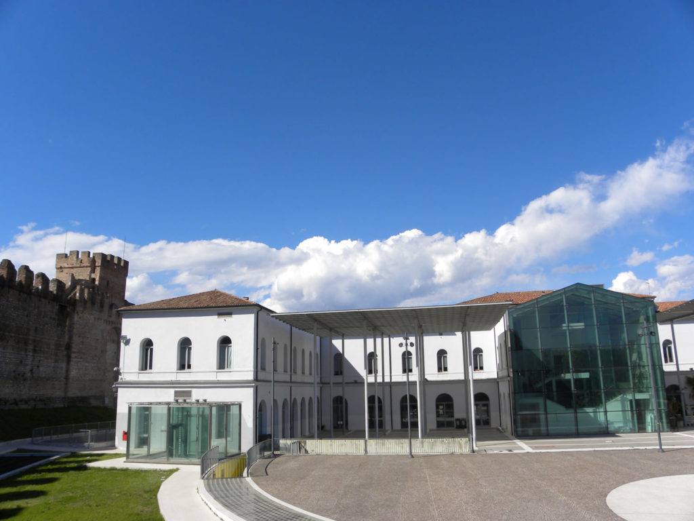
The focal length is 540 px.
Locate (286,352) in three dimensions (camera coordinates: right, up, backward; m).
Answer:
(-4.06, -6.14, -36.00)

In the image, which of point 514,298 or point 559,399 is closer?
point 559,399

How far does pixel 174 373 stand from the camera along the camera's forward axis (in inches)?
1220

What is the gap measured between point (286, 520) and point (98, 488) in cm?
911

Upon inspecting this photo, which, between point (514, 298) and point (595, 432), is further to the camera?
point (514, 298)

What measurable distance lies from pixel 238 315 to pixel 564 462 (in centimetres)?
1813

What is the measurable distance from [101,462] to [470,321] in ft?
70.3

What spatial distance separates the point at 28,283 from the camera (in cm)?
4141

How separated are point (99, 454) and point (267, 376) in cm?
958

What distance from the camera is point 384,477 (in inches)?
784

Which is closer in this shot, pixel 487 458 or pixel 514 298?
pixel 487 458

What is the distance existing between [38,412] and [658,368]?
43.3 metres

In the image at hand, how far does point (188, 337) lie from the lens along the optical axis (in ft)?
102

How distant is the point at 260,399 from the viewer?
3025 cm

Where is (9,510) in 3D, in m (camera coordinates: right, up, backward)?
(-10.20, -7.54, -16.25)

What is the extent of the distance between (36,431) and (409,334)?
1058 inches

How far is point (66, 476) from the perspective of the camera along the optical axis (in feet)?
71.4

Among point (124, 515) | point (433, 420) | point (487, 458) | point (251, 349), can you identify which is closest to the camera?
point (124, 515)

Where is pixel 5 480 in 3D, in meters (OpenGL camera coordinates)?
(-13.37, -8.60, -21.03)

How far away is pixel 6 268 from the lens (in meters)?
38.8

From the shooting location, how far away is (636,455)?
23594 mm

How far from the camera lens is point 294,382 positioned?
36.7 meters

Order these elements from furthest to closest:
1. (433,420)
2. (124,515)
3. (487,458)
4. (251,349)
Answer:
1. (433,420)
2. (251,349)
3. (487,458)
4. (124,515)
